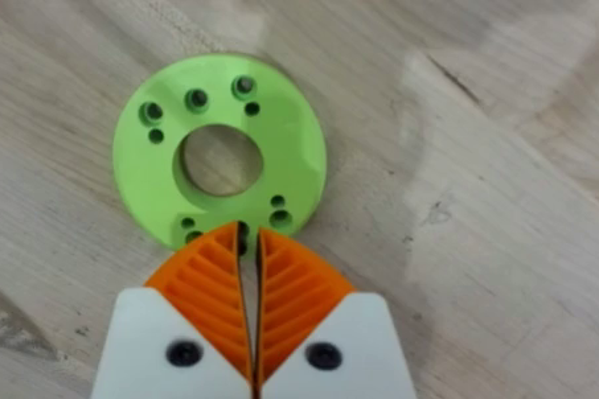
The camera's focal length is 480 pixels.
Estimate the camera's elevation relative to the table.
The lens's height over the table is 212 mm.
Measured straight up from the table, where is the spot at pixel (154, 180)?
Measured up from the table, the spot at pixel (154, 180) is at 19 mm.
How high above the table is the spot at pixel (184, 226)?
Measured up from the table, the spot at pixel (184, 226) is at 17 mm.
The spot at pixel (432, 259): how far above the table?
Relative to the table, the height of the spot at pixel (432, 259) is 0 mm.
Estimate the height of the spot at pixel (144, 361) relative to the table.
The spot at pixel (144, 361) is 123 mm above the table.
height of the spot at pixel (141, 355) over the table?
Measured up from the table, the spot at pixel (141, 355) is at 121 mm.
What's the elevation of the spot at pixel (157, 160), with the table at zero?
The spot at pixel (157, 160) is 19 mm above the table.
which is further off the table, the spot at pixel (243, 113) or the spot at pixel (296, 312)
The one that's higher is the spot at pixel (296, 312).
